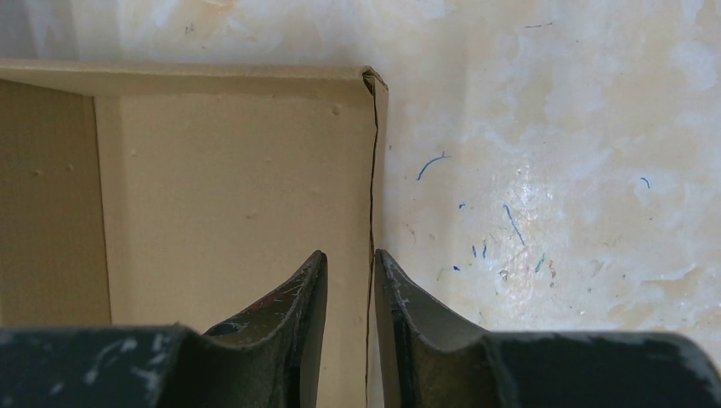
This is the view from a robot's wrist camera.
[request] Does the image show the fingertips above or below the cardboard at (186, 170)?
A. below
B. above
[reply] A
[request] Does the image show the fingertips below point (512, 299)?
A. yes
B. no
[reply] B
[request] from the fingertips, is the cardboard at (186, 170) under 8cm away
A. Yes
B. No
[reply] B
